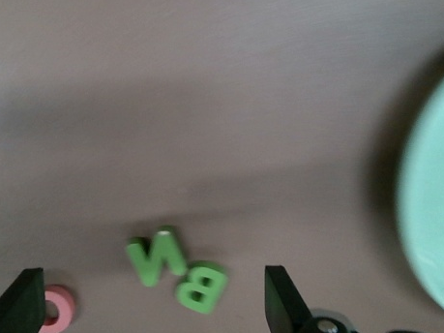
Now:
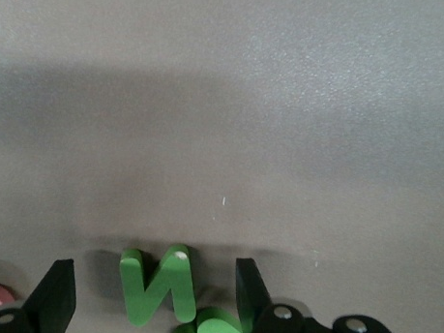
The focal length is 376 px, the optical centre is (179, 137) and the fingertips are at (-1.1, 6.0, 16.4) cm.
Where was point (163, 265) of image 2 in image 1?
[156, 241]
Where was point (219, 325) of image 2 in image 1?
[205, 271]
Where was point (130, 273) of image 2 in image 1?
[133, 252]
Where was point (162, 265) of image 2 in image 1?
[154, 242]
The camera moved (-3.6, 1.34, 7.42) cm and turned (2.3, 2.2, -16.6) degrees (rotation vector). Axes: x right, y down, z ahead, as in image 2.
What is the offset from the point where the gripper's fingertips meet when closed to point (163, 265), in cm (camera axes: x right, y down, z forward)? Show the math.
Match in image 1: (156, 241)
Lens distortion: small
With the camera's turn undone = (156, 241) rotated by (-2.3, -2.2, 16.6) degrees = (110, 245)
Parallax in x = 110 - 163 = -53 px
Pixels from centre = 110 - 179 = -69 px
Depth = (focal length * move right - pixels from centre * move ahead) / parallax = (376 * (-3.6) - (-69) * 7.42) / (-53) = (-1353.6 - (-511.98)) / (-53) = -841.62 / (-53) = 15.9 cm
Right of the camera = (x - centre x) * depth / focal length = (163 - 179) * 15.9 / 376 = -0.7 cm
Down from the camera = (y - centre y) * depth / focal length = (265 - 137) * 15.9 / 376 = 5.4 cm
Offset = (right, down, depth) - fingertips = (-0.7, 5.4, 15.9) - (-1.1, 6.0, 16.4) = (0.4, -0.6, -0.5) cm
Between the fingers? yes
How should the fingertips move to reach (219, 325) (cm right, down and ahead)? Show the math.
Match in image 1: (205, 271)
Lens distortion: small
With the camera's turn undone = (205, 271) rotated by (-2.3, -2.2, 16.6) degrees = (149, 288)
Parallax in x = 149 - 219 = -70 px
Pixels from centre = 149 - 179 = -30 px
Depth = (focal length * move right - pixels from centre * move ahead) / parallax = (376 * (-3.6) - (-30) * 7.42) / (-70) = (-1353.6 - (-222.6)) / (-70) = -1131 / (-70) = 16.2 cm
Right of the camera ~ 1.7 cm
Down from the camera ~ 8.3 cm
Offset = (right, down, depth) - fingertips = (1.7, 8.3, 16.2) - (-1.1, 6.0, 16.4) = (2.8, 2.3, -0.2) cm
Between the fingers? no
